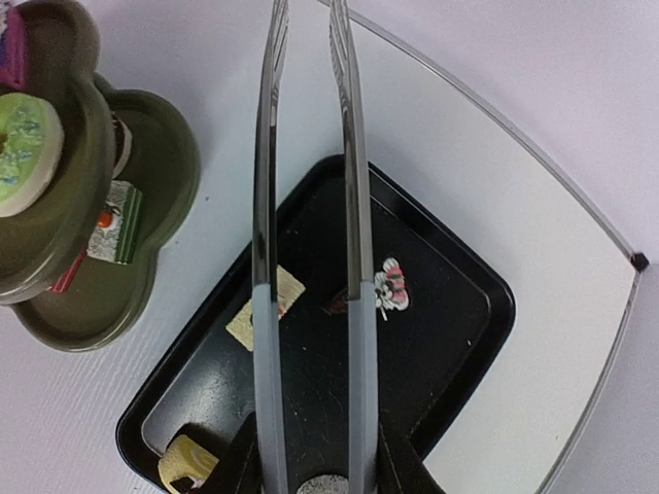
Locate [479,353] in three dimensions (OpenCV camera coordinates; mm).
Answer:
(153, 103, 311)

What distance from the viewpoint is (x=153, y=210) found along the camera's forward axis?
278 mm

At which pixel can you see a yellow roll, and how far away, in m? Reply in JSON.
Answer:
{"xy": [187, 469], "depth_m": 0.226}

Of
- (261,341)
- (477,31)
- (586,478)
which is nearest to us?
(261,341)

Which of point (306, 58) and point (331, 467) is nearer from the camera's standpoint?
point (331, 467)

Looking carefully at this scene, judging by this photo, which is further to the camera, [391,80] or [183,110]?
[391,80]

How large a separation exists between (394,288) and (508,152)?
21.8 cm

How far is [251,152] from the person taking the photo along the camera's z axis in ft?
1.00

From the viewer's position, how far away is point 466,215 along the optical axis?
333mm

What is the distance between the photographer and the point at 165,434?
0.875 ft

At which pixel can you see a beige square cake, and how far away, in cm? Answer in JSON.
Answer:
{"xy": [289, 287], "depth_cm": 26.5}

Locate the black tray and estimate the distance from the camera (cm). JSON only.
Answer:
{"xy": [453, 339], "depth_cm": 31.8}

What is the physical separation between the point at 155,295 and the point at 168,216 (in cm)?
6.9

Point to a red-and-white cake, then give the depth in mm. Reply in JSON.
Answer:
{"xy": [389, 287], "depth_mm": 270}

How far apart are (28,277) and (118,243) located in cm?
11.8

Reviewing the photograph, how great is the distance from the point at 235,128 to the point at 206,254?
0.12 meters

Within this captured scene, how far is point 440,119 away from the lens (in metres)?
0.34

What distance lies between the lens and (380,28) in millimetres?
341

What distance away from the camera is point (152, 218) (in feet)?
0.91

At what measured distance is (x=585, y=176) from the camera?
0.34m

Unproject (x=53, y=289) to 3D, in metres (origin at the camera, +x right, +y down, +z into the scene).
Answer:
(-0.235, 0.037, 0.246)
